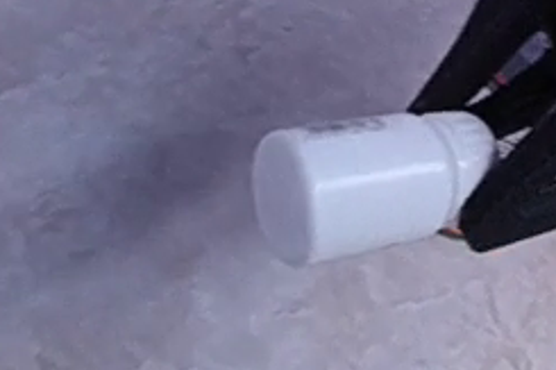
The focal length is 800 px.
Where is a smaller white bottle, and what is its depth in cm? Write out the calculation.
Position in the image: (352, 185)
Edges: (366, 119), (385, 245)
Size in the image = √((385 - 366)² + (245 - 119)²) = 127 px
Physical size ≈ 3.0 cm
Depth = focal length × physical size / size in the image = 800 × 3.0 / 127 = 18.9 cm
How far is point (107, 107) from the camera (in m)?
0.390
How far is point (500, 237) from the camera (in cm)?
19.8
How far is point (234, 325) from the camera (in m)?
0.326
